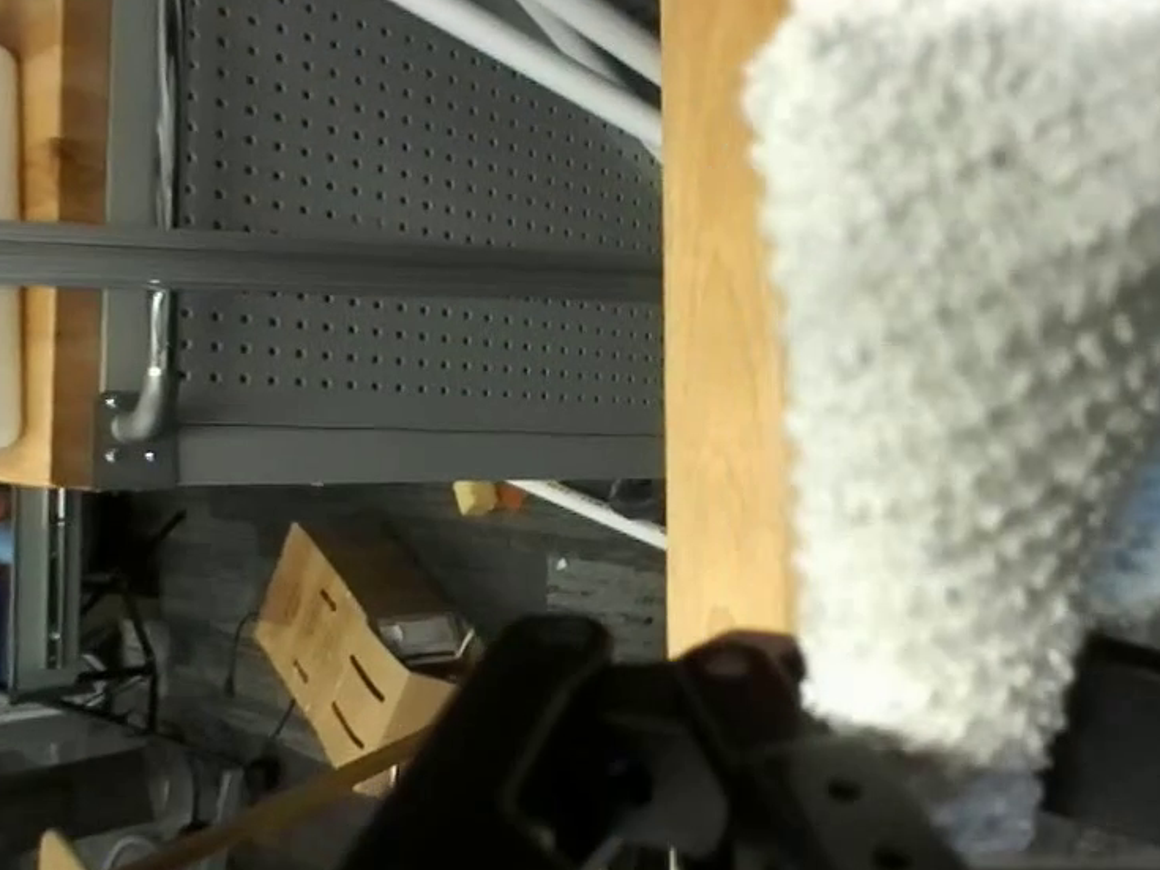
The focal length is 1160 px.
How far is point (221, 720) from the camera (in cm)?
291.7
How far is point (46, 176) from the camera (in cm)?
86.9
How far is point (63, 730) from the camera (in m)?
2.974
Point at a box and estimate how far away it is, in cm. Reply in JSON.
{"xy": [352, 613], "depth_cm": 214.6}
